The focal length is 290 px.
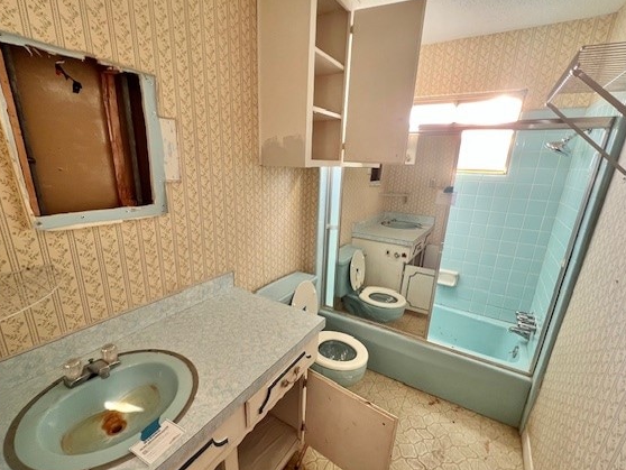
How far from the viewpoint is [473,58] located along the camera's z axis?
2.21m

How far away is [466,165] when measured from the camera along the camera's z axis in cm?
260

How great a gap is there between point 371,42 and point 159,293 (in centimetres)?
153

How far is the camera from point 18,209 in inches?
28.9

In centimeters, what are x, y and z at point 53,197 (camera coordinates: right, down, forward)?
(-74, -10, 80)

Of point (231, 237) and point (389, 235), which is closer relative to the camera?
point (231, 237)

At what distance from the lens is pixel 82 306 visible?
34.9 inches

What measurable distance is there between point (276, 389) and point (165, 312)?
0.53 meters

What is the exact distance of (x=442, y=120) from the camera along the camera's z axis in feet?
8.29

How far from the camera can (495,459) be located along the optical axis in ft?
4.90

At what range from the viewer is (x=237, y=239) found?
1.39 m

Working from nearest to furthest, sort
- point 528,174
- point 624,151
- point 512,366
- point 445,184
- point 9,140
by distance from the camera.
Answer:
point 9,140
point 624,151
point 512,366
point 445,184
point 528,174

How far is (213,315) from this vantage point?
115 centimetres

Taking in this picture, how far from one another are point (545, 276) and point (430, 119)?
154 centimetres

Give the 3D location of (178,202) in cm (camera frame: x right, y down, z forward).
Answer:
(-52, -12, 110)

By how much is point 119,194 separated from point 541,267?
2.94m

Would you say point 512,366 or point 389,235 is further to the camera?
point 389,235

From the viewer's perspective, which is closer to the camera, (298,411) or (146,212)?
(146,212)

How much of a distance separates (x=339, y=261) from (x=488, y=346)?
149 centimetres

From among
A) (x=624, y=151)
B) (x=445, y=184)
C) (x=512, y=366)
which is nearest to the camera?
(x=624, y=151)

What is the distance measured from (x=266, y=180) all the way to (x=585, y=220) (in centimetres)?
159

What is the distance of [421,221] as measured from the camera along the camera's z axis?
9.16ft

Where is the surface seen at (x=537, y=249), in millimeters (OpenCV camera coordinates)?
(1851, 127, 2409)
